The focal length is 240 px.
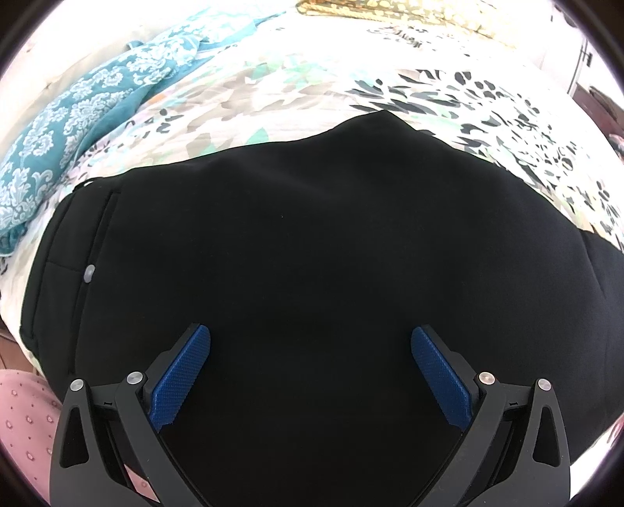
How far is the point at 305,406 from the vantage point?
0.088m

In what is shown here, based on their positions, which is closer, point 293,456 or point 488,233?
point 293,456

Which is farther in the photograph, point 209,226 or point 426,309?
point 209,226

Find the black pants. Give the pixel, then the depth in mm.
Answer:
[312,242], 122 mm

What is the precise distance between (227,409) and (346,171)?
14.5 cm

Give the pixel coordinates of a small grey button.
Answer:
(89, 273)

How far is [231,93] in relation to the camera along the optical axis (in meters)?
0.281

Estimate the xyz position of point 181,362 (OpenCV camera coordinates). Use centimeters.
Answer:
(-4.9, 4.0, 7.7)

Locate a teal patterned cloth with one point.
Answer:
(74, 117)

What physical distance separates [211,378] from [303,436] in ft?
0.160

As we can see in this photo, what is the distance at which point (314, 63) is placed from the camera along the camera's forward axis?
0.309m

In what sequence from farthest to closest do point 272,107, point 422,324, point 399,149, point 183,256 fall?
point 272,107, point 399,149, point 183,256, point 422,324

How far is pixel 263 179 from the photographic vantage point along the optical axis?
0.140m

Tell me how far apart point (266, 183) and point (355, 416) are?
13.2cm

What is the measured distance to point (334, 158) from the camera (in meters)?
0.145

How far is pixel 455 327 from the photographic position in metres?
0.096

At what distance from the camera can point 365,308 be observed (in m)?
0.106

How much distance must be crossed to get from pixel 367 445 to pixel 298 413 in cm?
3.4

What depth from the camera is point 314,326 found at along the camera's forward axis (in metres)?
0.104

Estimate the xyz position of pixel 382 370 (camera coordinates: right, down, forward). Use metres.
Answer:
(0.032, 0.048, 0.093)
